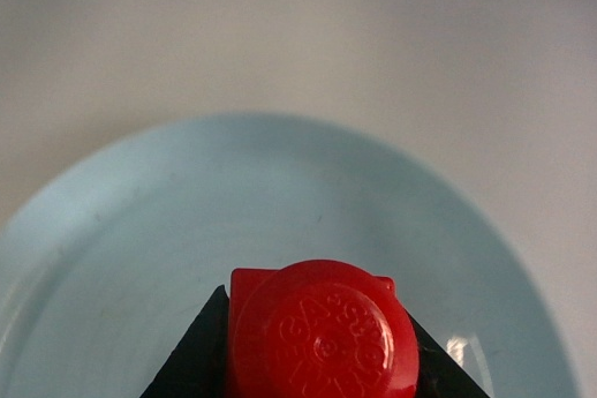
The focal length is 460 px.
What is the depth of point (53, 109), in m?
0.218
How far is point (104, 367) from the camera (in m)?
0.155
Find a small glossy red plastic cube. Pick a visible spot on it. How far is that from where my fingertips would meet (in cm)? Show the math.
Where the fingertips would meet: pixel (299, 303), depth ≈ 10.1 cm
Small glossy red plastic cube: pixel (323, 353), depth ≈ 6.8 cm
Ahead = object depth - fingertip depth = 6.8 - 10.1 = -3.3 cm
Right of the fingertips ≈ 0.1 cm
Down from the fingertips ≈ 0.0 cm
Straight-line distance = √(ahead² + right² + down²) = √((-3.3)² + 0.1² + 0.0²) = 3.3 cm
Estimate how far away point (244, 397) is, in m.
0.070
